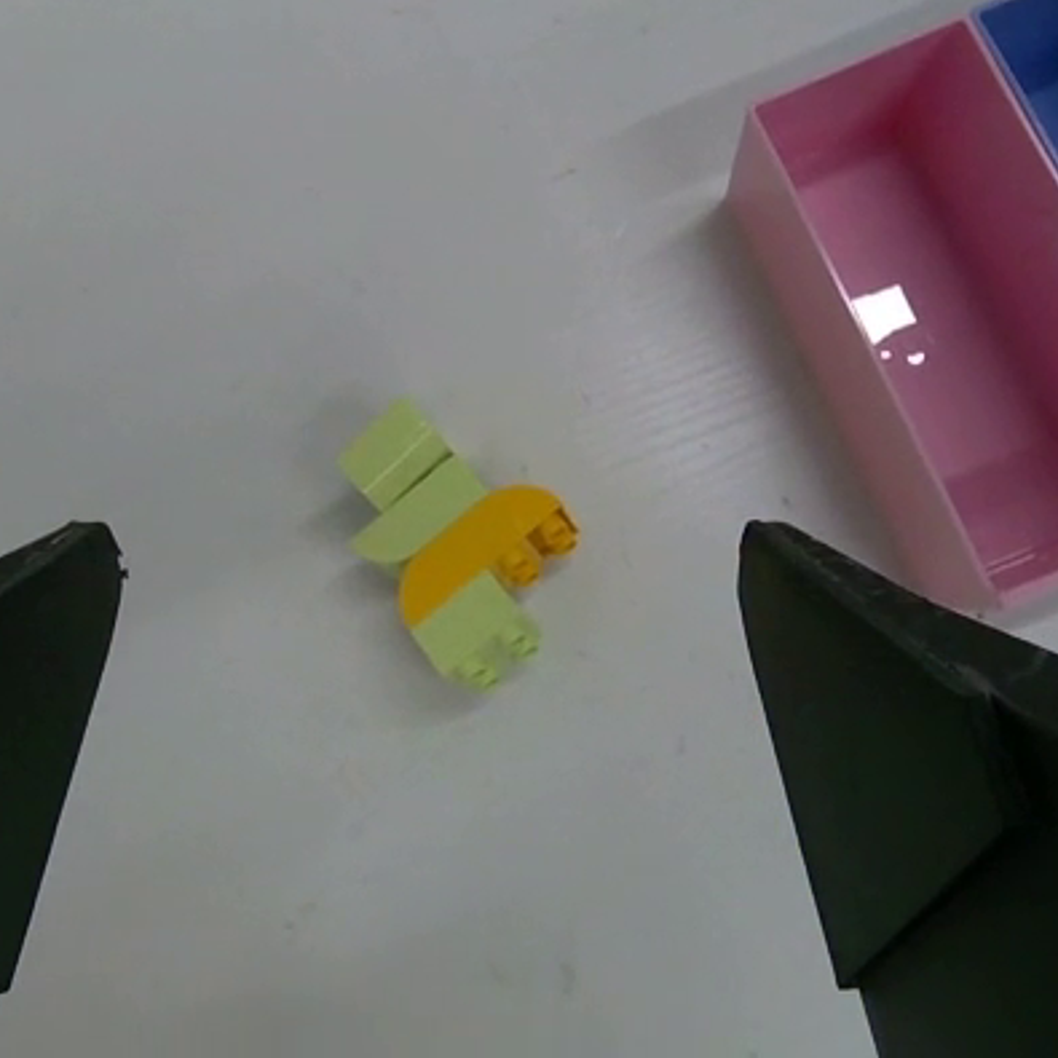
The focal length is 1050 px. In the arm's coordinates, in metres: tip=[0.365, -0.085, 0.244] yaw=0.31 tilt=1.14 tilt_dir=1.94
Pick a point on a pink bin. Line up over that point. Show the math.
Pink bin: at (1027, 440)
Where the gripper would land: (521, 622)
Gap right in the picture ≈ 0.173 m
Gap up in the picture ≈ 0.060 m
Picture right, in the arm's axes = (cos(yaw), sin(yaw)) = (cos(0.31), sin(0.31)) = (0.952, 0.305)
Picture up, in the arm's axes = (-sin(yaw), cos(yaw)) = (-0.305, 0.952)
Move = gap right × picture right + gap up × picture up = 0.173 × (0.952, 0.305) + 0.060 × (-0.305, 0.952) = (0.146, 0.110) m
New position = tip + move = (0.365, -0.085) + (0.146, 0.110) = (0.511, 0.025) m
Distance to move = √(0.146² + 0.110²) = 0.183 m
Already lined up (within 0.02 m)? 0.183 ≥ 0.02, so no
